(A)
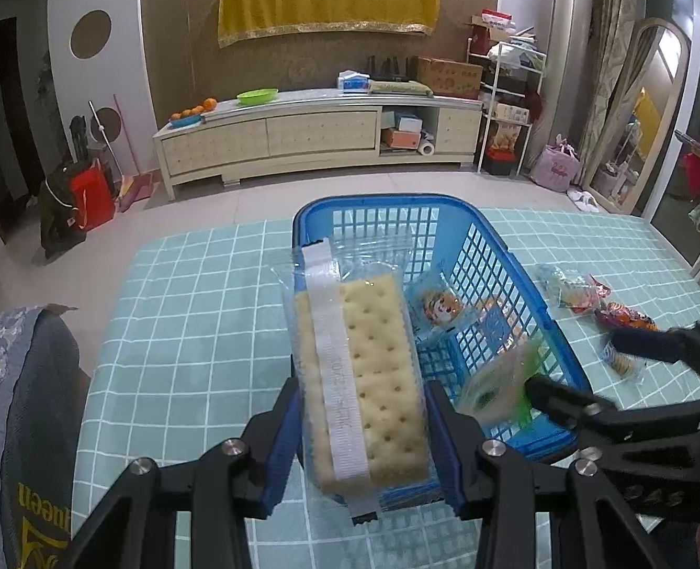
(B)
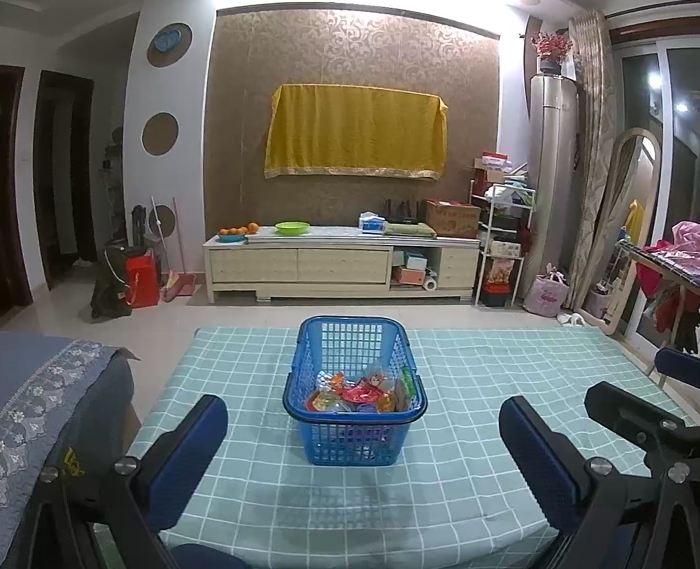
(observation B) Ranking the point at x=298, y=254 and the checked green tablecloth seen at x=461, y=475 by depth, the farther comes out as the point at x=298, y=254.
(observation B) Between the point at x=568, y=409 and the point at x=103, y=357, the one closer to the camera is the point at x=568, y=409.
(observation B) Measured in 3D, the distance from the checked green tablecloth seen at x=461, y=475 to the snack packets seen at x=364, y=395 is 0.6 ft.
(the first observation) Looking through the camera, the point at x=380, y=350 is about 0.4 ft away.
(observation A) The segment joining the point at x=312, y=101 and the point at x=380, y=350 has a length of 5.0 ft.
